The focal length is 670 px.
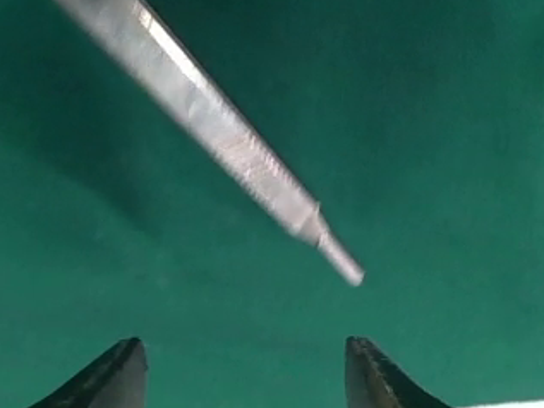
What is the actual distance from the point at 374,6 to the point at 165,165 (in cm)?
5.5

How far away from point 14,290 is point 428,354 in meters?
0.131

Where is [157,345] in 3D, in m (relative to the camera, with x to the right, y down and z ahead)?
(-0.035, 0.044, 0.206)

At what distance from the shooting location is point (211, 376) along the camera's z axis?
0.740ft

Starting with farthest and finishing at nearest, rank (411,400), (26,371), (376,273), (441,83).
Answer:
(26,371)
(376,273)
(441,83)
(411,400)

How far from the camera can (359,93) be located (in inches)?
5.10

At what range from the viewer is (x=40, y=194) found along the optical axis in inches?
5.78

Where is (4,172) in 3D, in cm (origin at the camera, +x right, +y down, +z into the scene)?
(-5.6, -0.7, 14.1)

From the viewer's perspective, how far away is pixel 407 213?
0.161 meters

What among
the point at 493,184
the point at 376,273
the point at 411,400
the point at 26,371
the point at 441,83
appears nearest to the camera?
the point at 411,400

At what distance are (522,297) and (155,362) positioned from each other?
0.116 metres

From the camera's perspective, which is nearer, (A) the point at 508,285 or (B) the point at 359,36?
(B) the point at 359,36

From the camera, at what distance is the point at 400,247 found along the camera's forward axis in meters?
0.172

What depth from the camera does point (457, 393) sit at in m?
0.251

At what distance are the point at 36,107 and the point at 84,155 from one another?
1.5cm

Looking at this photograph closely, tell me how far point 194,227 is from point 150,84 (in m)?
0.045

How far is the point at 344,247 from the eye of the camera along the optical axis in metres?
0.171

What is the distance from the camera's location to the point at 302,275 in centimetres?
17.9

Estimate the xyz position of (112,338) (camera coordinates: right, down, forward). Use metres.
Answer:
(-0.048, 0.041, 0.201)

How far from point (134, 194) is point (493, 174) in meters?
0.080

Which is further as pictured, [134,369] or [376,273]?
[376,273]

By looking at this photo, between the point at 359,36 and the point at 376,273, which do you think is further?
the point at 376,273

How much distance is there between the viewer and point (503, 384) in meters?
0.247
